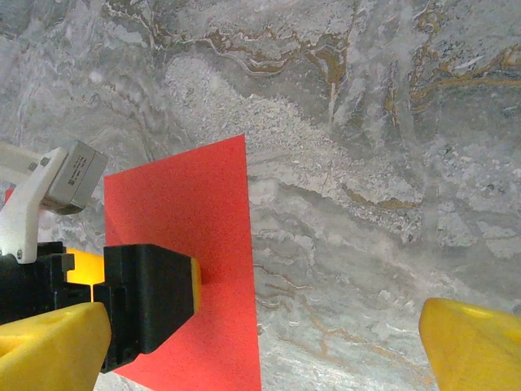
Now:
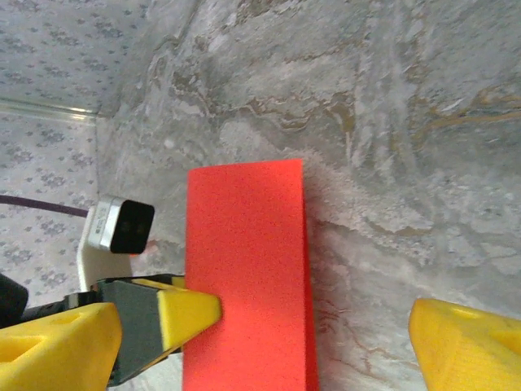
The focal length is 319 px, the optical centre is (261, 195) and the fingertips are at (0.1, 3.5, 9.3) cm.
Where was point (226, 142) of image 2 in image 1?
[174, 82]
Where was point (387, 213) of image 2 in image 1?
[370, 181]
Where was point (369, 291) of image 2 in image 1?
[337, 267]
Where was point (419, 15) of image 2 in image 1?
out of view
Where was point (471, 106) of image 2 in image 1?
[491, 66]
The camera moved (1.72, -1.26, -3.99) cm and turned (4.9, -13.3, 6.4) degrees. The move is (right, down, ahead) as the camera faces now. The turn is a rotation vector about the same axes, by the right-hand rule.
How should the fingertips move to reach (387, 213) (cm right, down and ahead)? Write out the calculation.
Match in image 1: (370, 181)
Lens distortion: small
Without the rotation = (370, 181) rotated by (-4.9, 13.3, -6.4) degrees = (460, 190)
Disparity in x = 460 - 387 = 73 px
Pixels from centre = 460 - 261 = 199 px
Depth = (focal length * move right - pixels from centre * move ahead) / disparity = (319 * 1.72 - 199 * (-3.99)) / 73 = (548.68 - (-794.01)) / 73 = 1342.69 / 73 = 18.4 cm
Right of the camera = (x - centre x) * depth / focal length = (387 - 261) * 18.4 / 319 = 7.3 cm
Down from the camera = (y - centre y) * depth / focal length = (213 - 195) * 18.4 / 319 = 1.0 cm
From the fingertips = (right, down, depth) - fingertips = (7.3, 1.0, 18.4) - (0.1, 3.5, 9.3) = (7.2, -2.5, 9.1) cm
Between the fingers? no
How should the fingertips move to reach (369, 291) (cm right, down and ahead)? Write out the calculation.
Match in image 1: (337, 267)
Lens distortion: small
Without the rotation = (337, 267) rotated by (-4.9, 13.3, -6.4) degrees = (435, 290)
Disparity in x = 435 - 369 = 66 px
Pixels from centre = 435 - 261 = 174 px
Depth = (focal length * move right - pixels from centre * move ahead) / disparity = (319 * 1.72 - 174 * (-3.99)) / 66 = (548.68 - (-694.26)) / 66 = 1242.94 / 66 = 18.8 cm
Right of the camera = (x - centre x) * depth / focal length = (369 - 261) * 18.8 / 319 = 6.4 cm
Down from the camera = (y - centre y) * depth / focal length = (291 - 195) * 18.8 / 319 = 5.7 cm
From the fingertips = (right, down, depth) - fingertips = (6.4, 5.7, 18.8) - (0.1, 3.5, 9.3) = (6.3, 2.2, 9.5) cm
Between the fingers? no
